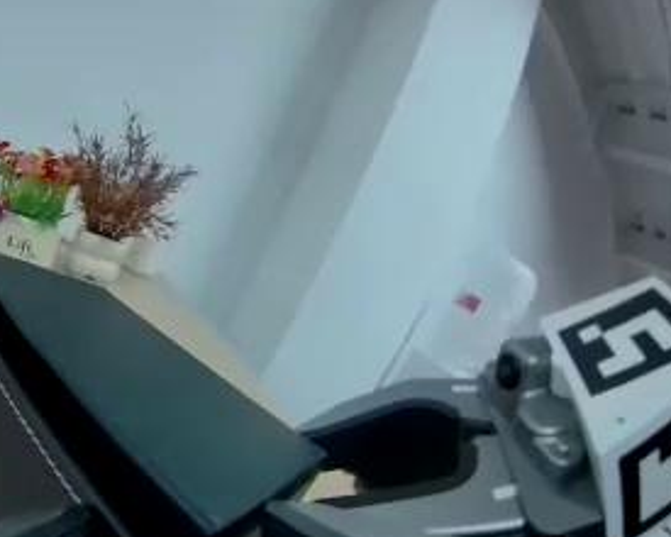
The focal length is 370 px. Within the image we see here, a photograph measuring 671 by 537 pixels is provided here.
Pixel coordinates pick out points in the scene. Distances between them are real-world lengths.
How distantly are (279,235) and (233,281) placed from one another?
0.658ft

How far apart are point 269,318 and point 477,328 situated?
83.4 cm

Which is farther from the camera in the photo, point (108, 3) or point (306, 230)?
point (306, 230)

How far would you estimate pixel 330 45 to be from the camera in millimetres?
1120

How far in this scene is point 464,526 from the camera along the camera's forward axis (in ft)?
0.376

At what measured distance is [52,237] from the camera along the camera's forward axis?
0.457m

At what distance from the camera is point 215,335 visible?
61.2cm

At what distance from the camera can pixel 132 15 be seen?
729 mm

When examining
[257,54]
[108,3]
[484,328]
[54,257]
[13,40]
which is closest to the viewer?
[54,257]

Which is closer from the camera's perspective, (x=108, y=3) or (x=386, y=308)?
(x=108, y=3)

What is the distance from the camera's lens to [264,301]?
1.074 meters

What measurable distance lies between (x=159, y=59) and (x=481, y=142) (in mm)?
1023

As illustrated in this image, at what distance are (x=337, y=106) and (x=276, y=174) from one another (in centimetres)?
28.8

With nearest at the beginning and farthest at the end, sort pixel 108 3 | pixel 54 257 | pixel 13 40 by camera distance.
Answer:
pixel 54 257
pixel 13 40
pixel 108 3

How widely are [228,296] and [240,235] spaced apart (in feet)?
0.641

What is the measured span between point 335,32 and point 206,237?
751mm

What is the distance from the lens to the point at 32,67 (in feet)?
1.989

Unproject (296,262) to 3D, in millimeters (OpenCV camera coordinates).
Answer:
(-106, -18, 1056)

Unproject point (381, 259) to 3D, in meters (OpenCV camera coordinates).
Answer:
(0.134, -0.025, 1.136)

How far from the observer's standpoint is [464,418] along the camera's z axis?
18.2 cm

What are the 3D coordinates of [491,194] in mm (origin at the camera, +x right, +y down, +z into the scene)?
(772, -366, 1935)

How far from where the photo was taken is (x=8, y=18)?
53.9cm

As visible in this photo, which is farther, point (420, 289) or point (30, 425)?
point (420, 289)
